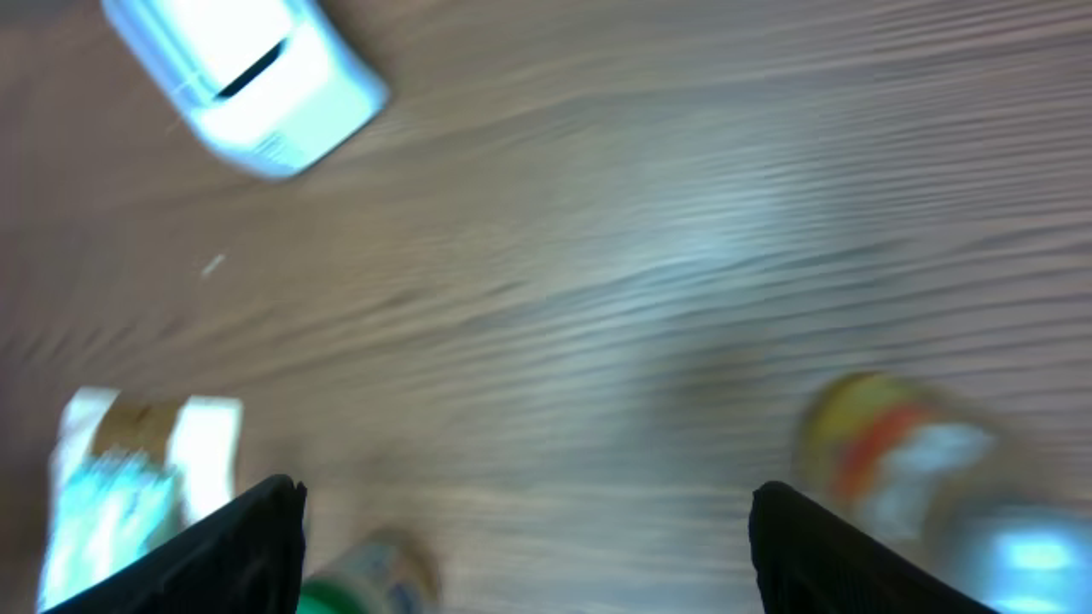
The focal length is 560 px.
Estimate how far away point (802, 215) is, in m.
0.278
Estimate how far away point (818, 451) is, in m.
0.274
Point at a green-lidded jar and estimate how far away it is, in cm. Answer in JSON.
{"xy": [381, 580], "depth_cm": 29.4}
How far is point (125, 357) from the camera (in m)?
0.407
